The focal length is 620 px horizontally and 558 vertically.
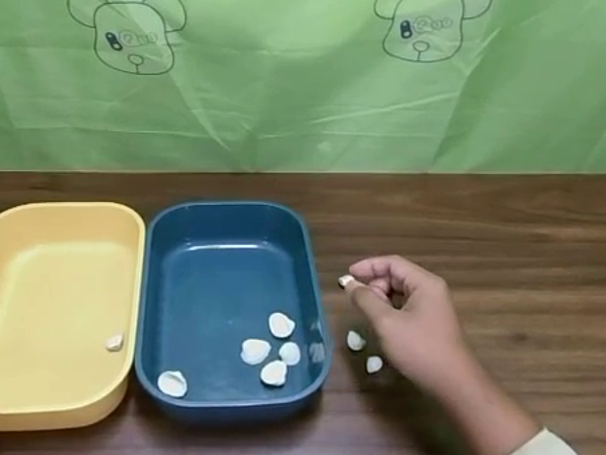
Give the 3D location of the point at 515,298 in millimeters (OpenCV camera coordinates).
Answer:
(219, 77, 693)

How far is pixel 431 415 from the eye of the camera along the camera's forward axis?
59.5 centimetres

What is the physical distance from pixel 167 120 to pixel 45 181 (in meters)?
0.203

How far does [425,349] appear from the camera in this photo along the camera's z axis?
497mm

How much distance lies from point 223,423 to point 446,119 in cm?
44.6

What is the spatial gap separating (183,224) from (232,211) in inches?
2.13

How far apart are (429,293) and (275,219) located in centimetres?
20.2

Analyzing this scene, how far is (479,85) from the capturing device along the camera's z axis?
2.393 ft

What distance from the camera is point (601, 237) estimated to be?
2.523ft

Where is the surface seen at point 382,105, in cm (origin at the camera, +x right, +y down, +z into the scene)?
(9.4, -16.1, 73.1)

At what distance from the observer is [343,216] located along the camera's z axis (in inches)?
30.26

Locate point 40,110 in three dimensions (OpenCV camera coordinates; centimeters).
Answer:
(-30.7, -14.9, 68.9)

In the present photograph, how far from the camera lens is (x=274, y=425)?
57.6 cm

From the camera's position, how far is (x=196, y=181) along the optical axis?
0.804 m

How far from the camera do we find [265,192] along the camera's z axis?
80.0 cm

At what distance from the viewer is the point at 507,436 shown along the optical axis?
476 mm
